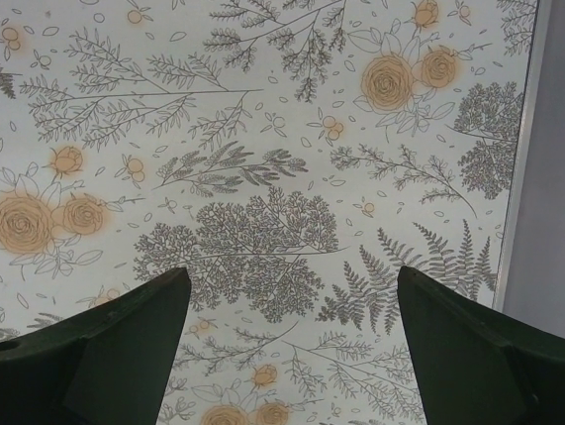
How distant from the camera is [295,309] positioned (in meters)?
0.309

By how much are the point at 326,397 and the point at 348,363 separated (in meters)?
0.037

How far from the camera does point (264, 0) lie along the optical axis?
268mm

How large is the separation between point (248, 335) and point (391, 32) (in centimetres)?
25.3

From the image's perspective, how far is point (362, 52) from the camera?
280 millimetres

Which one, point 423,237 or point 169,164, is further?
point 423,237

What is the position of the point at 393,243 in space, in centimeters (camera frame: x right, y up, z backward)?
(8.9, -2.5, -30.8)

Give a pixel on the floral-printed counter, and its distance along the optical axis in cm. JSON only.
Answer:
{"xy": [277, 133], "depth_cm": 28.4}

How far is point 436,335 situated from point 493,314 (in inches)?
0.69

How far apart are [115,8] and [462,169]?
274 mm

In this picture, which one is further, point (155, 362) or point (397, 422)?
point (397, 422)

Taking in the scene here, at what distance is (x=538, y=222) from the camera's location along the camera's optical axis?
31.4 centimetres

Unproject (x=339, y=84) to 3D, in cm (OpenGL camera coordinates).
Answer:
(4.2, 9.2, -28.3)

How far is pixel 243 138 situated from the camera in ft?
0.928

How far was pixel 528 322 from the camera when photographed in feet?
1.073

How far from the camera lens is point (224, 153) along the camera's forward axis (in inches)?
11.14

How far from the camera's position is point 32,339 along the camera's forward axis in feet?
0.266

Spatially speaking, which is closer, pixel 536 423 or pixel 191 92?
pixel 536 423
